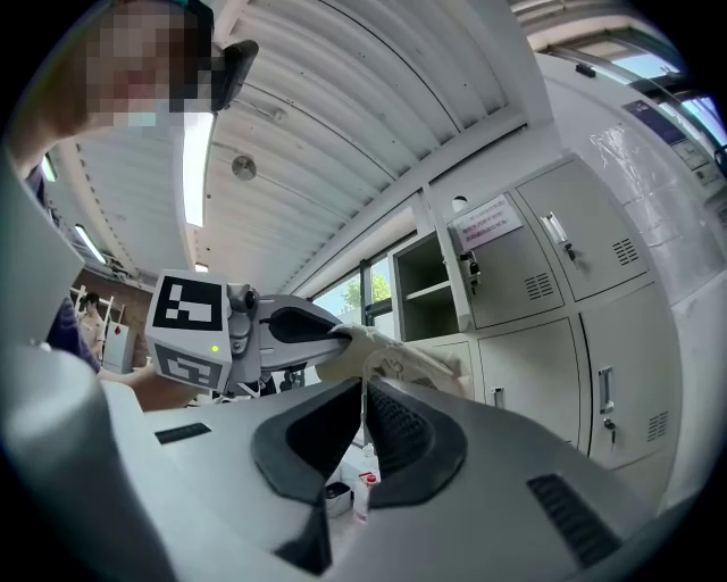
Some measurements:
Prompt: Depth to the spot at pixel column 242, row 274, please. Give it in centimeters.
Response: 302.3 cm

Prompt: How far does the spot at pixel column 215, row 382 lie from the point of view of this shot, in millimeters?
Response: 103 mm

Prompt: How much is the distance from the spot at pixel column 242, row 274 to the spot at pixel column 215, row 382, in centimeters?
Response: 374.5 cm

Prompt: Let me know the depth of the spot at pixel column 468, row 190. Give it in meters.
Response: 1.012 m

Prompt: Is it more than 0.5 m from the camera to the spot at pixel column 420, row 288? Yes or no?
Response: Yes

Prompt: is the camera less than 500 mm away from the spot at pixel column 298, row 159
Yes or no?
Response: No

